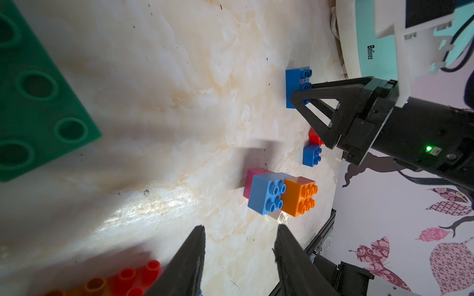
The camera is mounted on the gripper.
- Would a hand coming straight in from the left edge of the frame pass the small blue brick at pixel <311, 151>'s horizontal position before reaching the green brick at pixel <47, 123>'s? Answer in JSON.
- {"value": "no"}
- Putting the small blue brick at pixel <311, 151> into the spot the green brick at pixel <47, 123> currently occupies means moving it which way in the image, right or left? Answer in JSON.
- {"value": "left"}
- To make the green brick at pixel <47, 123> as far from the camera as the small blue brick at pixel <311, 151>, which way would the green brick at pixel <47, 123> need to move, toward the camera or away from the camera? Answer in JSON.
- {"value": "away from the camera"}
